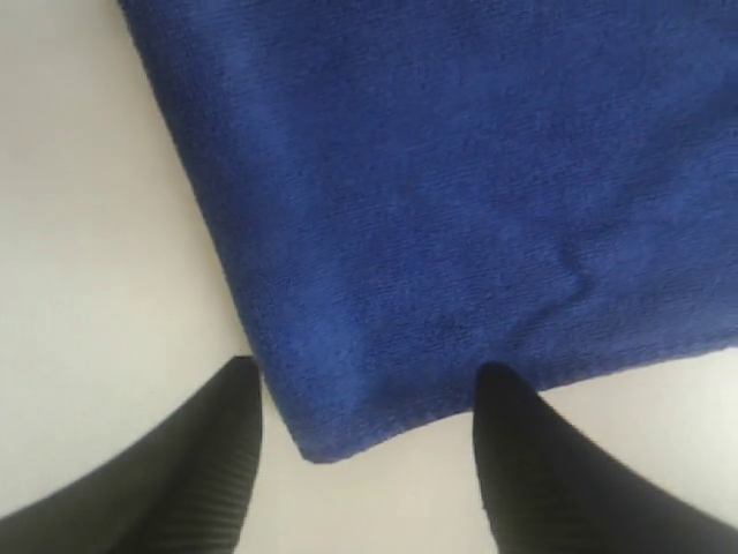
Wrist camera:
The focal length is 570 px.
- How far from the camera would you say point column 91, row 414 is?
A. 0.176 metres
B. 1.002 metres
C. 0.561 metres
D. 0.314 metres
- A
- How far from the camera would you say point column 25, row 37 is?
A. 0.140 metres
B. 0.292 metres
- A
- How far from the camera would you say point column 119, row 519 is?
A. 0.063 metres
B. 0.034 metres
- A
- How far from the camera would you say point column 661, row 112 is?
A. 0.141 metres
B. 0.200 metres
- A
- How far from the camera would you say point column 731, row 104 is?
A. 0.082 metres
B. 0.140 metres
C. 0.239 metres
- B
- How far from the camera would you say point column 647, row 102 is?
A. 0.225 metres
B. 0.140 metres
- B
